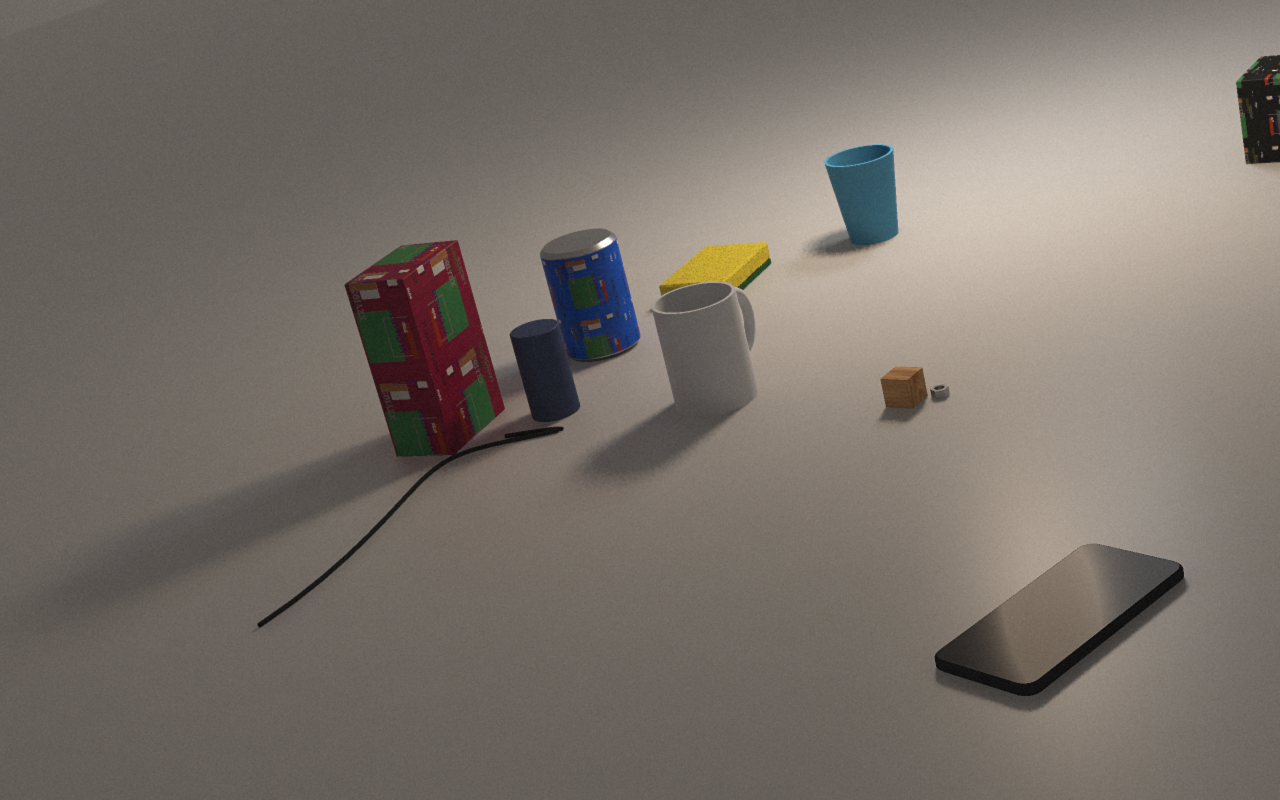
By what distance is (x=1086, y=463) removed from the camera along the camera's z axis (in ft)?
4.372

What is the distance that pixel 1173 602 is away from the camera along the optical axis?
1131 millimetres

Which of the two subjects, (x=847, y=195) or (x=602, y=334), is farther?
(x=847, y=195)

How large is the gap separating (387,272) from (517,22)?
2.257 meters

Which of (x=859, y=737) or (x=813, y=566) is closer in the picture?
(x=859, y=737)

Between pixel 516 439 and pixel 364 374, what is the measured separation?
329mm

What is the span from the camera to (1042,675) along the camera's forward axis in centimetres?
107.5

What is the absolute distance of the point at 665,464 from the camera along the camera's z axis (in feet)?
4.947

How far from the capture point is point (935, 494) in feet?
4.406

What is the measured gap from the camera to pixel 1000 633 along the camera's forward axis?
3.702 ft

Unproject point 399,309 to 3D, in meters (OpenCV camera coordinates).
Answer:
(-0.204, -0.077, 1.593)

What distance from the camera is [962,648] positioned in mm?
1123

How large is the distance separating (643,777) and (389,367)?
629mm

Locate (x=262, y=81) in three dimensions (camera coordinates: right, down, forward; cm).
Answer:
(-77.0, -65.0, 383.3)

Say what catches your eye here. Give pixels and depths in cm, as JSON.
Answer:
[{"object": "box", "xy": [425, 348], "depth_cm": 160.3}, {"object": "cylinder", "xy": [545, 370], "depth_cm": 163.8}]

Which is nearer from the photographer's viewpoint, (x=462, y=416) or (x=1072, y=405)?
(x=1072, y=405)

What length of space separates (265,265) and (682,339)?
39.60 inches

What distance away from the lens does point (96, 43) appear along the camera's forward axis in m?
5.139
